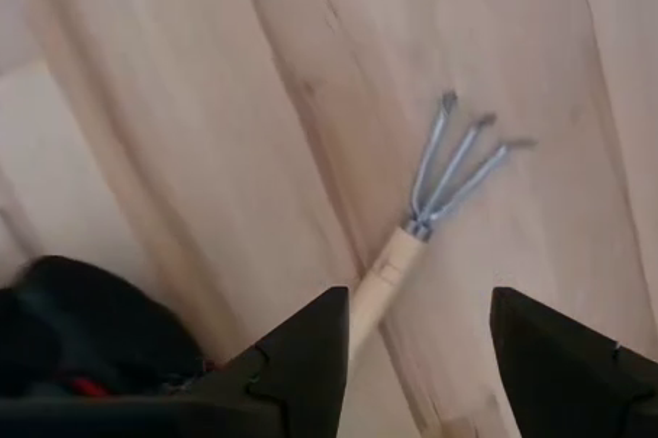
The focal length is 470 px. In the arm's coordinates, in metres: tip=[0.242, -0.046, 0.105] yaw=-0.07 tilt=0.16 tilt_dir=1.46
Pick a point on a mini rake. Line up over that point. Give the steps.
Mini rake: at (423, 213)
Going straight down, the gripper lands at: (402, 228)
Gap right in the picture: about 0.011 m
Gap up in the picture: about 0.006 m
Picture right, in the arm's axes = (cos(yaw), sin(yaw)) = (cos(-0.07), sin(-0.07)) = (0.998, -0.070)
Picture up, in the arm's axes = (-sin(yaw), cos(yaw)) = (0.070, 0.998)
Move = gap right * picture right + gap up * picture up = 0.011 * (0.998, -0.070) + 0.006 * (0.070, 0.998) = (0.011, 0.005) m
Goal = tip + move = (0.242, -0.046) + (0.011, 0.005) = (0.253, -0.041) m
Length of the move = sqrt(0.011^2 + 0.005^2) = 0.012 m
Lined up before moving (within 0.02 m)? 0.012 < 0.02, so yes
